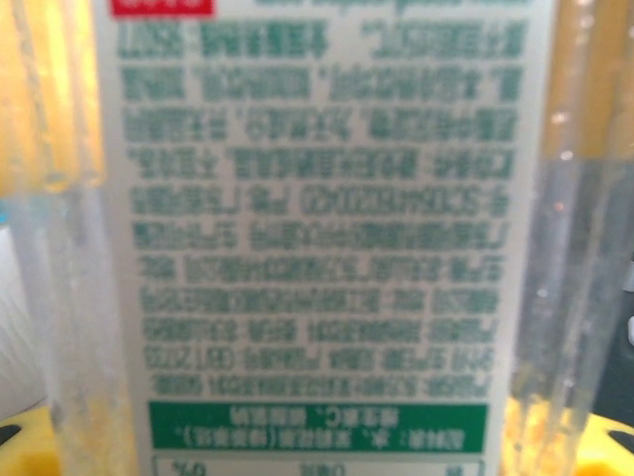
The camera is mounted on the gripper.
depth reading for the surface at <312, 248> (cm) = 4.9
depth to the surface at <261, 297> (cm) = 4.9
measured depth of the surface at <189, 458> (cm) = 5.3
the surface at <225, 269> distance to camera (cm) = 4.9
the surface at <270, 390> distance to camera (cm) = 5.2
